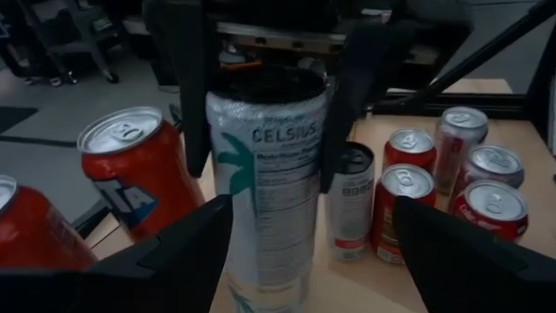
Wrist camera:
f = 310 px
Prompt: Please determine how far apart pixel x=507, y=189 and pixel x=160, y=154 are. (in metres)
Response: 0.325 metres

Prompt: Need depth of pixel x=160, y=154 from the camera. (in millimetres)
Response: It's 202 millimetres away.

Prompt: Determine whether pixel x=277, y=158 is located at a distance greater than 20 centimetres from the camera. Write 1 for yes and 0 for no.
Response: 0

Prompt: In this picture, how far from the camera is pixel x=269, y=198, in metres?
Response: Its depth is about 0.146 metres.

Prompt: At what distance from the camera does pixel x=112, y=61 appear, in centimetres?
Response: About 375.2 centimetres.

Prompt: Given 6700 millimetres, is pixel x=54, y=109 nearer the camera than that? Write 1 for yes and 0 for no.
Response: 1

